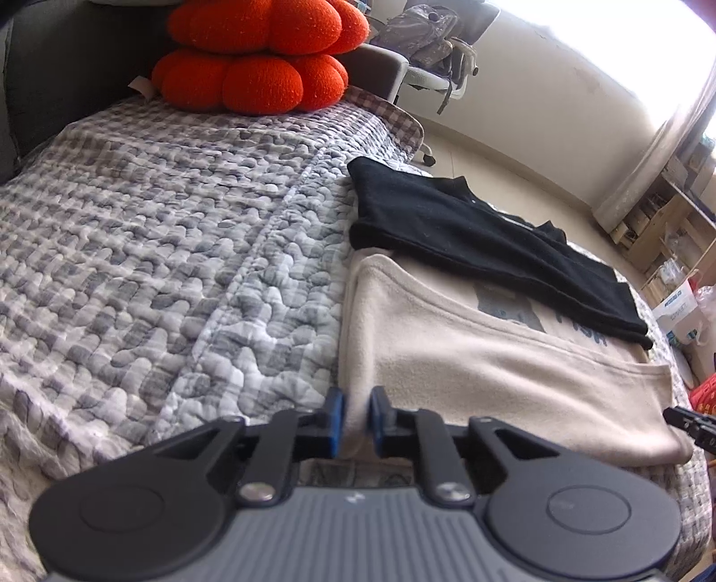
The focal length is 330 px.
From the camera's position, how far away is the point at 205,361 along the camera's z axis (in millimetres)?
169

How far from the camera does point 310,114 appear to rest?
20.13 inches

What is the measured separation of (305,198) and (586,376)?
0.297 meters

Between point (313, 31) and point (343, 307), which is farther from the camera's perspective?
point (313, 31)

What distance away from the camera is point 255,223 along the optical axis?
274 millimetres

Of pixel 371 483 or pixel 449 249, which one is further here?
pixel 449 249

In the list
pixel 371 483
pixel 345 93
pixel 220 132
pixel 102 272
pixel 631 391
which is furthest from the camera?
pixel 345 93

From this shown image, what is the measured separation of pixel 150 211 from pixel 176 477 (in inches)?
11.07

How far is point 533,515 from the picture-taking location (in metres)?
0.048

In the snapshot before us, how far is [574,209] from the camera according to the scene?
2015 millimetres

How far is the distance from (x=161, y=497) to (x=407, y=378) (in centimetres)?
13.8

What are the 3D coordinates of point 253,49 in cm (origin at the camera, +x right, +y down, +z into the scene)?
(-15.8, -41.6, 38.4)

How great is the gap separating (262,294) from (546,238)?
34.4 cm

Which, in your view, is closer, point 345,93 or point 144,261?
point 144,261

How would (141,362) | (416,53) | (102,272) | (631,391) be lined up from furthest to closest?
1. (416,53)
2. (631,391)
3. (102,272)
4. (141,362)

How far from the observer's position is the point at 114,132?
0.326m

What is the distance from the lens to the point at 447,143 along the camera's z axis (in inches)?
75.99

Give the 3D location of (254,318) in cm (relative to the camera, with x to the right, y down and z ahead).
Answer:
(-6.0, 0.2, 19.5)

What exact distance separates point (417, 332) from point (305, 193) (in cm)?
18.2

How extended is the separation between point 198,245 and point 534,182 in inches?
96.95

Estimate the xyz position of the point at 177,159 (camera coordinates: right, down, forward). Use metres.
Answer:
(-0.203, -0.179, 0.315)

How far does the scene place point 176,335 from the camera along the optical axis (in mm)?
187

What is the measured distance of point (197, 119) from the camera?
0.398m
